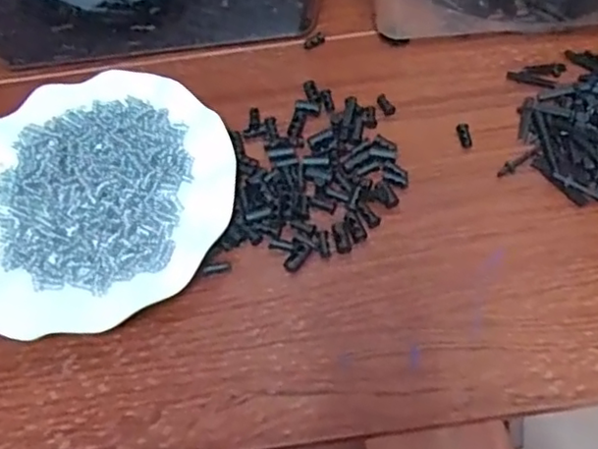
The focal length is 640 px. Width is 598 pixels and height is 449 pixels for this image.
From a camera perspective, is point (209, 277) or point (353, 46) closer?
point (209, 277)

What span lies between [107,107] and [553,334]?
0.318m

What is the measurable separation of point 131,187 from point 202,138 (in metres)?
0.056

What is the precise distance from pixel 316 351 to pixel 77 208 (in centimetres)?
17.1

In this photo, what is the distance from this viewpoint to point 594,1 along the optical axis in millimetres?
467

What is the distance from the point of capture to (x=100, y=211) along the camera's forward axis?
0.403 meters

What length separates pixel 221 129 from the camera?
16.74 inches

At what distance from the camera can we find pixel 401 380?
1.196 ft

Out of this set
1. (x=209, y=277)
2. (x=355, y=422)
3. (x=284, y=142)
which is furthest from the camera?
(x=284, y=142)

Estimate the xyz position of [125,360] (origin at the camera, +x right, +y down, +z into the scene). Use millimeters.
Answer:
(-99, 75, 379)

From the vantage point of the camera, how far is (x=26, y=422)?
368 millimetres

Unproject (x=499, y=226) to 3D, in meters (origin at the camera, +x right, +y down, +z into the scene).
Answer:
(0.125, 0.000, 0.402)

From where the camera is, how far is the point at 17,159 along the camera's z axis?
0.427 meters

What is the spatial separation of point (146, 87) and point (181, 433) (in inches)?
8.97

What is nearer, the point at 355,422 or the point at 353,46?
the point at 355,422

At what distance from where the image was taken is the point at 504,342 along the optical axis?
0.371m

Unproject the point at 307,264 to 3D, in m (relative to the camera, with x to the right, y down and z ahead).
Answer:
(0.005, 0.023, 0.397)

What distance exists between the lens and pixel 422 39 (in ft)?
1.535

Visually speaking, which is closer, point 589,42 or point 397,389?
point 397,389

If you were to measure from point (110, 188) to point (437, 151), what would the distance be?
0.215 meters

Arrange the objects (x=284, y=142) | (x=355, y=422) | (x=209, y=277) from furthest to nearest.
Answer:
(x=284, y=142)
(x=209, y=277)
(x=355, y=422)

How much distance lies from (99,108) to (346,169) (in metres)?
0.176

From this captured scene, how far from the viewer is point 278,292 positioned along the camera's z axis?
1.280 feet
